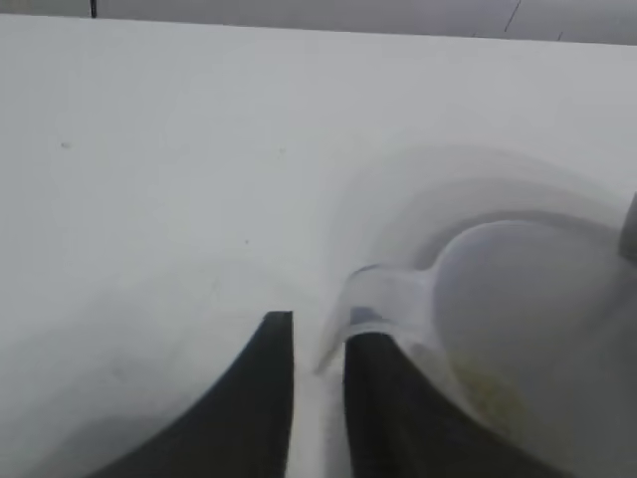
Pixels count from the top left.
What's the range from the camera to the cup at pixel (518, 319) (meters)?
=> Around 0.247m.
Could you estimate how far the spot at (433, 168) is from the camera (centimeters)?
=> It's 30.9cm away.
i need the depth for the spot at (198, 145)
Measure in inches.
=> Roughly 10.9in from the viewpoint.
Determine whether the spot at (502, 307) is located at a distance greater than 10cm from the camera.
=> yes
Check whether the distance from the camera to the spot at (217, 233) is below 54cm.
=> yes
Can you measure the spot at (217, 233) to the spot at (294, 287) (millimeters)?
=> They're about 44mm apart.
